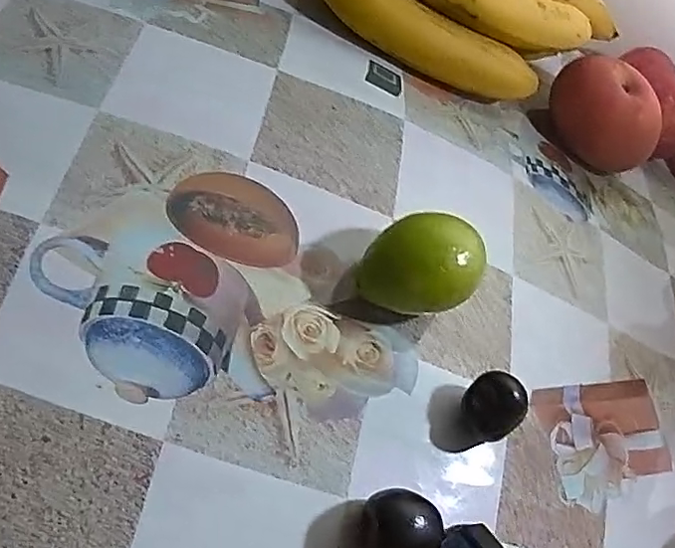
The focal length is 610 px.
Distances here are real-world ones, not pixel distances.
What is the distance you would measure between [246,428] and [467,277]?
0.329 feet

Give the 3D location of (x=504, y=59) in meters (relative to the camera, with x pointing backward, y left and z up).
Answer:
(-0.328, -0.100, 0.122)

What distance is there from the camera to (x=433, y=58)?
0.322 m

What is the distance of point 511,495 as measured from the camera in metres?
0.231

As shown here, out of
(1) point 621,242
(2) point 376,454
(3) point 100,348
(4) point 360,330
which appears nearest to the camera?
(3) point 100,348

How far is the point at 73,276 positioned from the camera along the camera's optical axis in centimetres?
19.7

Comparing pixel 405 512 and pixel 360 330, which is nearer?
pixel 405 512

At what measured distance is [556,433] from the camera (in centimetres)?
25.6

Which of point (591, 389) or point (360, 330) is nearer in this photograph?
point (360, 330)

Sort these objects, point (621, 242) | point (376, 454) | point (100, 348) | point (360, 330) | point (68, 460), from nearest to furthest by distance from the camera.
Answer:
point (68, 460)
point (100, 348)
point (376, 454)
point (360, 330)
point (621, 242)

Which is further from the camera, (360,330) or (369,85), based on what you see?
(369,85)

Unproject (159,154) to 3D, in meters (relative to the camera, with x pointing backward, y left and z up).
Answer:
(-0.237, 0.070, 0.049)

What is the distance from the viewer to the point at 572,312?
0.295 m

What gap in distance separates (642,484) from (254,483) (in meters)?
0.202

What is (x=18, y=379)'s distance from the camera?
174mm

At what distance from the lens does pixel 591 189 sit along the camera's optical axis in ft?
1.167

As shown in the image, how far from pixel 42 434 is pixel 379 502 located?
4.35 inches

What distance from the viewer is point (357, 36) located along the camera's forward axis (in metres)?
0.334

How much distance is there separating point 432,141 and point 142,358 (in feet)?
0.610

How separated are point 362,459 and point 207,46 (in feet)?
0.658

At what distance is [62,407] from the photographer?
0.176 meters

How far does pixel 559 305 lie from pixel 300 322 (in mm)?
142

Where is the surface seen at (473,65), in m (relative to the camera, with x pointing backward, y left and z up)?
(-0.323, -0.080, 0.116)
